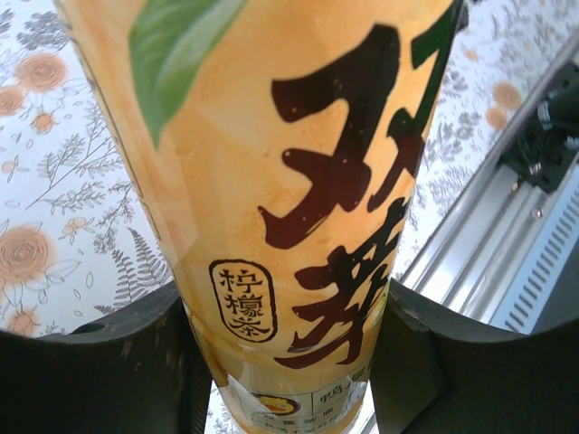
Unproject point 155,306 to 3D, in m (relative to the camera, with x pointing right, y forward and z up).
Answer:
(-0.032, 0.087, -0.022)

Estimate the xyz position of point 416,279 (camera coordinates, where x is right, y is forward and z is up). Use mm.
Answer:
(124, 336, -59)

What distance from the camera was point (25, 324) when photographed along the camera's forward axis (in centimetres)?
26.5

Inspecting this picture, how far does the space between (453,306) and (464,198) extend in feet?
0.380

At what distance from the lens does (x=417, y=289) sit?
0.333 meters

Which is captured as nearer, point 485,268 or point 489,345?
point 489,345

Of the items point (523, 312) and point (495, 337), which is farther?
point (523, 312)

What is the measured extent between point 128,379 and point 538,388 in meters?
0.063

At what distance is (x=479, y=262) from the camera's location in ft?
1.162

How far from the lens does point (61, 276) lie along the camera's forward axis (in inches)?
11.01

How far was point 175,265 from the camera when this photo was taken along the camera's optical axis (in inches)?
2.74

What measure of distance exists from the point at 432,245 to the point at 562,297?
149 mm

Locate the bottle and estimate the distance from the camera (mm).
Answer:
[272, 180], 51 mm

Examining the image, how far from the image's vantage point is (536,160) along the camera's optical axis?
15.52 inches

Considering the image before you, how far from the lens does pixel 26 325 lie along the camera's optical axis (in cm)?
26.5

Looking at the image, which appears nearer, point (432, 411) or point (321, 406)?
point (432, 411)

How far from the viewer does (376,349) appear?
0.102 meters

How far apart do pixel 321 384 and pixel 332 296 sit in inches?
1.40
